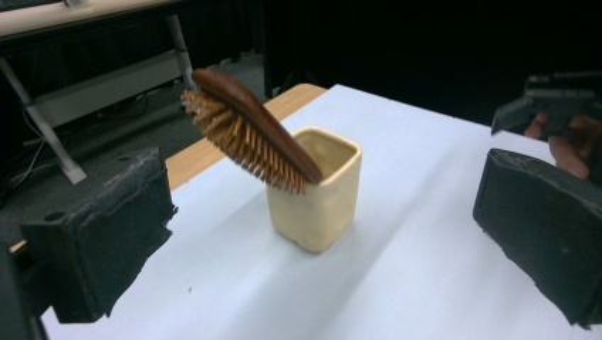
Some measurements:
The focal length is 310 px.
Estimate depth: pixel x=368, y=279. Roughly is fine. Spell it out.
Thirteen inches

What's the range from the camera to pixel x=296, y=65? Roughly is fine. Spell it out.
Fifty-six inches

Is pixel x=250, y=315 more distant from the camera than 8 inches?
Yes

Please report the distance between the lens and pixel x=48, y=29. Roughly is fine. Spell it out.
Thirty-one inches

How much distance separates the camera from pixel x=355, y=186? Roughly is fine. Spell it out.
Thirteen inches

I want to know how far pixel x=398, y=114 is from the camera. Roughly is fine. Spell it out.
Twenty-three inches

